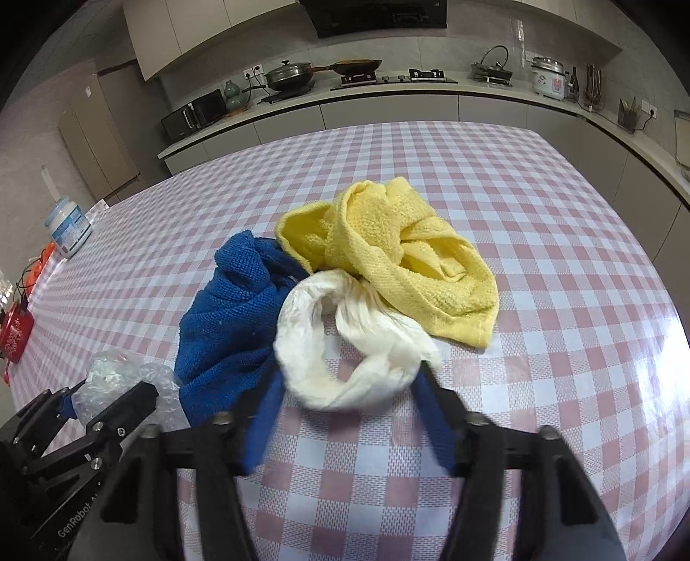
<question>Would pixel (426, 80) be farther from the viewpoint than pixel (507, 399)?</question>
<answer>yes</answer>
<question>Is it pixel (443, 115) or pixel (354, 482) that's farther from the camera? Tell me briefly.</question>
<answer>Between pixel (443, 115) and pixel (354, 482), the object deeper in the scene is pixel (443, 115).</answer>
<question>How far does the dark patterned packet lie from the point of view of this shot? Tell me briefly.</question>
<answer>The camera can't see the dark patterned packet from here.</answer>
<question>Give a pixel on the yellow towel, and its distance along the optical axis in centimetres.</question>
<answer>(388, 242), 13.0 cm</answer>
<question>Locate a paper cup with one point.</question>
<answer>I can't see the paper cup here.</answer>
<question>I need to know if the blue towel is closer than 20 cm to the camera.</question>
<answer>yes</answer>
